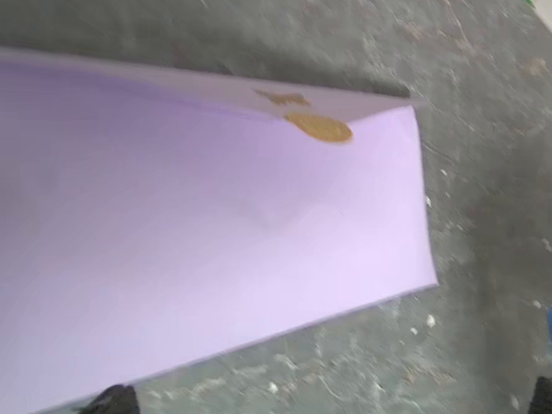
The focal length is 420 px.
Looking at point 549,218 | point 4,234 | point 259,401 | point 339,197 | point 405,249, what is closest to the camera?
point 4,234

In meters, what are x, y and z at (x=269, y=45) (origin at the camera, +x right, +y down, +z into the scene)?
(-0.002, -0.076, 0.205)

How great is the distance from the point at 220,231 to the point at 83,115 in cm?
6.5

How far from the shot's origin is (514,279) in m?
0.306

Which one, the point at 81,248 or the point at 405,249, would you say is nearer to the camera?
the point at 81,248

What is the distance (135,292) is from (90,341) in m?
0.020

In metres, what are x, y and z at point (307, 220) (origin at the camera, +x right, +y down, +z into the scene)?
(0.017, 0.006, 0.208)

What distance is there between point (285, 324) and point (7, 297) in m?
0.105

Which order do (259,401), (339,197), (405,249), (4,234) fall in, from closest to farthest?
(4,234) < (259,401) < (339,197) < (405,249)

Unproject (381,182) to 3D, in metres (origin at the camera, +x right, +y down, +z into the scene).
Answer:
(0.063, -0.014, 0.237)

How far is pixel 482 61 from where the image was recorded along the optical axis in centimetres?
30.9

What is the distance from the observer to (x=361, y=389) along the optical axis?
217 millimetres

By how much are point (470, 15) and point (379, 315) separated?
235mm

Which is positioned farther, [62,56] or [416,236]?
[416,236]

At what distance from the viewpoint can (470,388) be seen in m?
0.265

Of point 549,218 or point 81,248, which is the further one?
point 549,218

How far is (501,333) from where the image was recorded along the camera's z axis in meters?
0.288

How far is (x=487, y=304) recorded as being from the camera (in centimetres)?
28.3

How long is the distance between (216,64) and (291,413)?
0.151m

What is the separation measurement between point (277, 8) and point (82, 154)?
0.377ft

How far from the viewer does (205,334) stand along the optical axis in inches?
7.03

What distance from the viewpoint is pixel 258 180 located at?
0.196 metres

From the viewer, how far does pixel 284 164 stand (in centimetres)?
20.4
